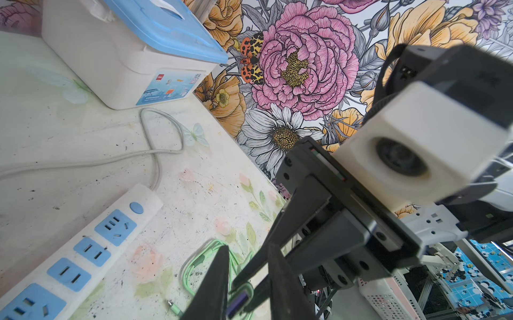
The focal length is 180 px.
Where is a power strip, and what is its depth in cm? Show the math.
Position in the image: (83, 249)
Edge pixels: (66, 243), (99, 282)
Apparent size = √((99 - 66)² + (282 - 243)²) = 51 px
Real size ≈ 5.3 cm
Depth = focal length × real size / apparent size = 180 × 5.3 / 51 = 18.7 cm
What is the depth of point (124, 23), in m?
0.26
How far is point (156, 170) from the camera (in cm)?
35.7
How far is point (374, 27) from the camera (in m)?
0.51
